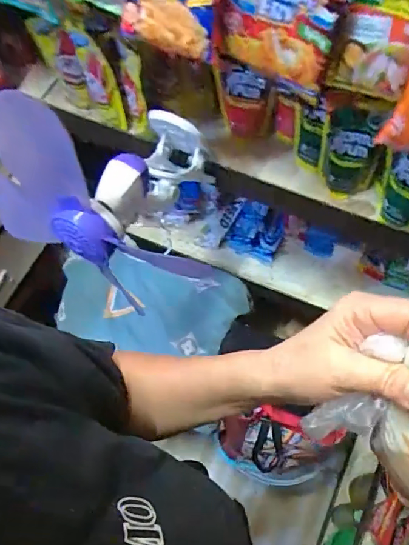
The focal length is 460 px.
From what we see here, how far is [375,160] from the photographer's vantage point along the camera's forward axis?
63.9cm

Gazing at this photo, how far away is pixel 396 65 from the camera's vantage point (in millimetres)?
477

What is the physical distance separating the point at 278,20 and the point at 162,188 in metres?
0.281

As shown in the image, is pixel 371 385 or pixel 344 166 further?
pixel 344 166

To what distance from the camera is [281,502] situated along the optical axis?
3.890ft

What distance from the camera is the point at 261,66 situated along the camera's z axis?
0.546 meters

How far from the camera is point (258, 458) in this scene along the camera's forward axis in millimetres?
894

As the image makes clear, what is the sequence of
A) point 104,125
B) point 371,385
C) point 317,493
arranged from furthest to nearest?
point 317,493 → point 104,125 → point 371,385

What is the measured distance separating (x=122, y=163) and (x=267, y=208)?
518 mm

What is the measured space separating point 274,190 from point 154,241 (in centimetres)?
43.6

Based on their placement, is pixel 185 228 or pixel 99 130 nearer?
pixel 99 130

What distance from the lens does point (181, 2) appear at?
532 mm

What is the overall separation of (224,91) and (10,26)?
337mm

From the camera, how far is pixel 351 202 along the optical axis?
705mm

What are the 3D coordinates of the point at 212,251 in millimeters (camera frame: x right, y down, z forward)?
(24, -35, 1066)

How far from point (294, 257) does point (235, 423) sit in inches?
15.06

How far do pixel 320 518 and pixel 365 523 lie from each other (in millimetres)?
466

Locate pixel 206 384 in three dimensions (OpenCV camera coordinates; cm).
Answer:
(0.2, 8.6, 33.2)

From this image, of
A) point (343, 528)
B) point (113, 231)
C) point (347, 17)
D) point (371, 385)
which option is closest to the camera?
point (371, 385)

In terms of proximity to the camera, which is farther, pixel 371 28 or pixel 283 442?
pixel 283 442

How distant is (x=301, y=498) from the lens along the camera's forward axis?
1170 millimetres

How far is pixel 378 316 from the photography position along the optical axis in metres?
0.251

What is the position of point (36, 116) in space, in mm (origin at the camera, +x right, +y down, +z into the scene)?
(-144, -129, 452)
